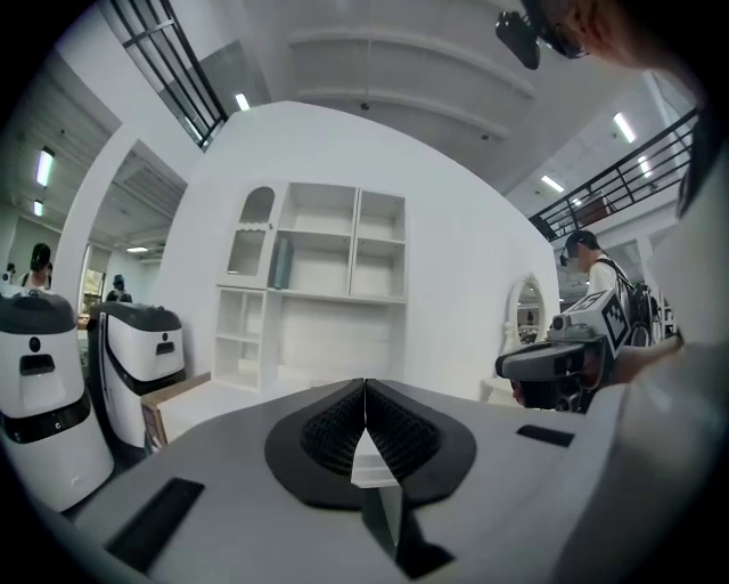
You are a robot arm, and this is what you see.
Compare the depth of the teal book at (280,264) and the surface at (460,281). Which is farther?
surface at (460,281)
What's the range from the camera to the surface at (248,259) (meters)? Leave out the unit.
0.817
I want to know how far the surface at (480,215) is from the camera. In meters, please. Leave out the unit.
1.277
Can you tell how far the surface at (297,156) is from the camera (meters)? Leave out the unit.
1.218
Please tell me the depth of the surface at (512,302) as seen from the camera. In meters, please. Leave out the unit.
1.119
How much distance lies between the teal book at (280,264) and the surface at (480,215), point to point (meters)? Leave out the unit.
1.611
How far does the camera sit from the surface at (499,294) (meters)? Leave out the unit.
1.175
